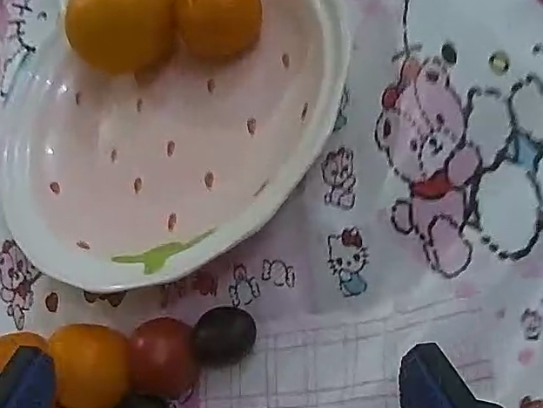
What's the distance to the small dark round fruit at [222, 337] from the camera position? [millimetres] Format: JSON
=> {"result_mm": 203}
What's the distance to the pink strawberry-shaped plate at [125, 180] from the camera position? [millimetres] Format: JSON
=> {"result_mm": 268}
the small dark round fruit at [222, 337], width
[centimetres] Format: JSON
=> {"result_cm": 2.5}
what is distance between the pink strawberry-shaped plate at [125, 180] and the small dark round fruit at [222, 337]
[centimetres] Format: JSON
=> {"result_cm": 10.4}
